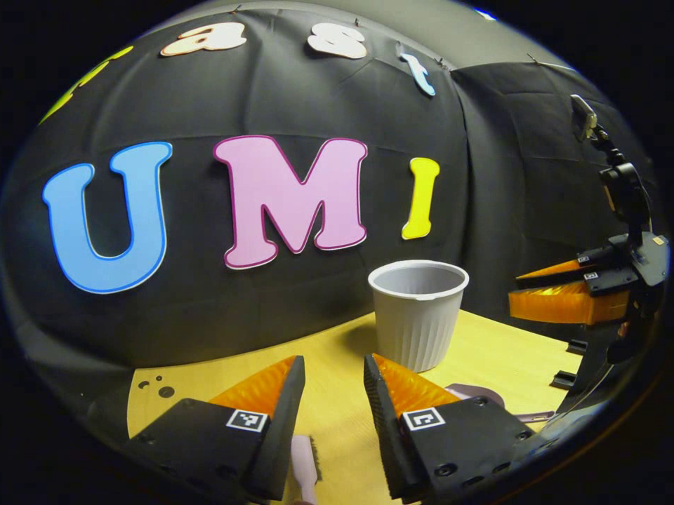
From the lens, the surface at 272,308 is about 51.6 cm away.
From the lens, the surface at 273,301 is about 51.3 cm away.
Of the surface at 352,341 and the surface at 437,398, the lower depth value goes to the surface at 437,398.
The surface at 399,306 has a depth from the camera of 40.1 cm.
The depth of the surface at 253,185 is 42.4 cm.
